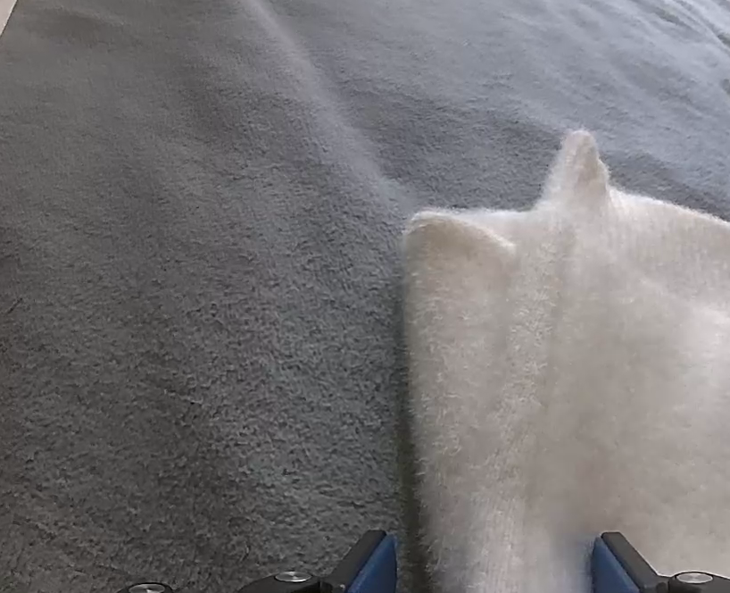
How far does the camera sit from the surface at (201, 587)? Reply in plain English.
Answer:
In camera coordinates, the surface at (201, 587) has a depth of 5.9 inches.
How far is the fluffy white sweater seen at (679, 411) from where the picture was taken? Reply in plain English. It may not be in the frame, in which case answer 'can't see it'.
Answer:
From the lens, the fluffy white sweater seen at (679, 411) is about 7.3 inches away.
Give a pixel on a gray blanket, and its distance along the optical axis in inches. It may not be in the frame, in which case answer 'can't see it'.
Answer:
(180, 252), 8.5 inches
